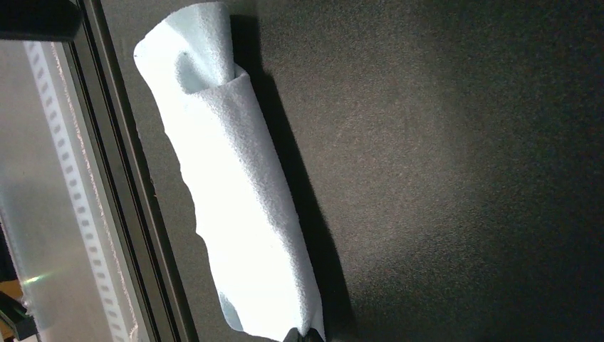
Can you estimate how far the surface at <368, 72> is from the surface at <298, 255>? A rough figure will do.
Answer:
Roughly 6 cm in a straight line.
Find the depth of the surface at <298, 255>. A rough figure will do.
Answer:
The surface at <298, 255> sits about 10 cm away.
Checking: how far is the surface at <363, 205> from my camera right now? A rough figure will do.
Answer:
Maybe 9 cm.
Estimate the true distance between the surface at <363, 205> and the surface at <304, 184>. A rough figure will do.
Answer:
approx 2 cm
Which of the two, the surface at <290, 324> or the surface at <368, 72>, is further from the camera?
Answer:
That would be the surface at <290, 324>.
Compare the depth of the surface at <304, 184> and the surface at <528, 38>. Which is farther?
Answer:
The surface at <304, 184>.
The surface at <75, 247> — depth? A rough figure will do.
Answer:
That's 27 cm.
